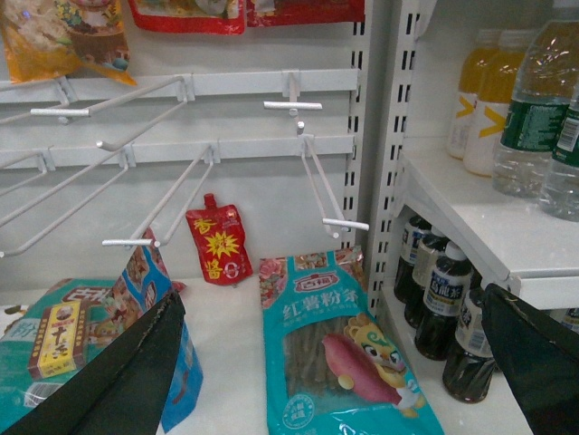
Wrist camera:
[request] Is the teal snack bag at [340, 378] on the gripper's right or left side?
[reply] It's right for the teal snack bag at [340, 378].
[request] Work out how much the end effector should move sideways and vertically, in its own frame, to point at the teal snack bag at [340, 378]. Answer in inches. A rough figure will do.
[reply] Go 2 inches to the right and 13 inches down.
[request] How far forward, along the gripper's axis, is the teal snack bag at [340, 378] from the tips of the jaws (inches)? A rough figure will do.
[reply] Close to 9 inches.
